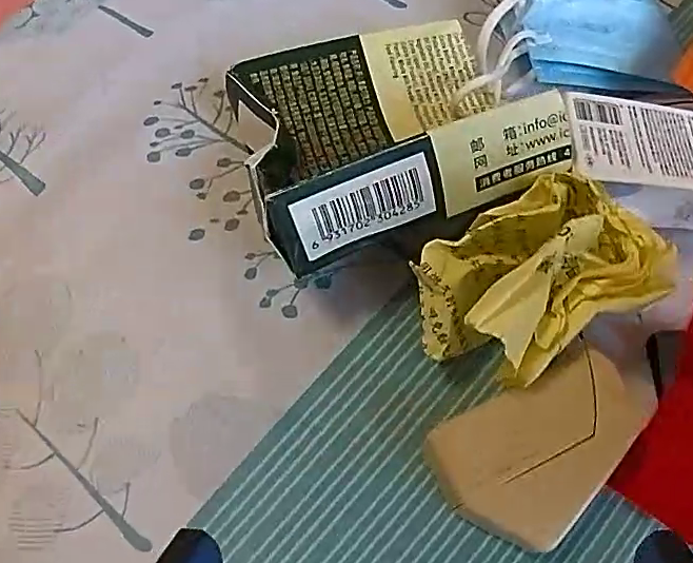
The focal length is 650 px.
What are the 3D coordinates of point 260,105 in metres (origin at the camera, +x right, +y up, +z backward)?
(-0.028, 0.057, -0.206)

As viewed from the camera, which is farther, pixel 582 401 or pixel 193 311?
pixel 193 311

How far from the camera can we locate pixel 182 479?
0.185 metres

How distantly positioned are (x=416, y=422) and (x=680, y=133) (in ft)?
0.435

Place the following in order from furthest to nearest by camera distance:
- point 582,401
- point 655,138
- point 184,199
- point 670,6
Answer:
point 670,6
point 184,199
point 655,138
point 582,401

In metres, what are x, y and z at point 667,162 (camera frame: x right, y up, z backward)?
(0.103, 0.042, -0.192)

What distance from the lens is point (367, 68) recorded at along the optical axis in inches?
8.66

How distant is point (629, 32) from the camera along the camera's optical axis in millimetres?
243

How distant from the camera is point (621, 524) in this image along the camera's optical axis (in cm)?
17.8

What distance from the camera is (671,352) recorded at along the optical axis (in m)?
0.192

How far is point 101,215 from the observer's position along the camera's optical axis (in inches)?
8.78

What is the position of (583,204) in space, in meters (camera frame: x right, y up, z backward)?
(0.067, 0.023, -0.176)

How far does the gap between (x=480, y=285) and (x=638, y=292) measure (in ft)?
0.150

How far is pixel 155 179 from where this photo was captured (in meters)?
0.229

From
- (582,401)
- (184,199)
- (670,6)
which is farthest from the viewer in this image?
(670,6)

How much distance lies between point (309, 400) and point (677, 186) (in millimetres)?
136

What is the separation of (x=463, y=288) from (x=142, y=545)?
0.120 metres

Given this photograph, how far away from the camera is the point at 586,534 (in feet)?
0.580

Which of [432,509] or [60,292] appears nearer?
[432,509]

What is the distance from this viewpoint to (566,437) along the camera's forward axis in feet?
0.544

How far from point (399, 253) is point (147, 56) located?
0.141 meters

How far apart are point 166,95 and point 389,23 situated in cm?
9.7
